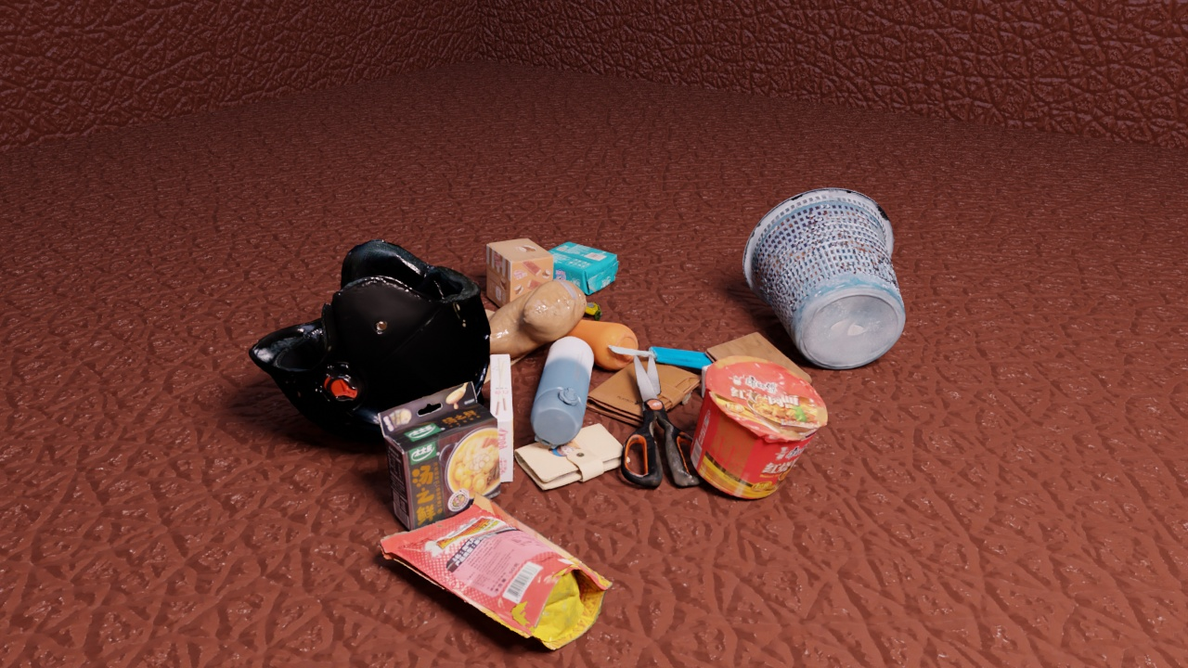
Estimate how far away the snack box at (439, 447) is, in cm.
90.4
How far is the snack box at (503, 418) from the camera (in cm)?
101.5
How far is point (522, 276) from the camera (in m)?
1.339
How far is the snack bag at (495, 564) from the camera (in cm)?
81.0
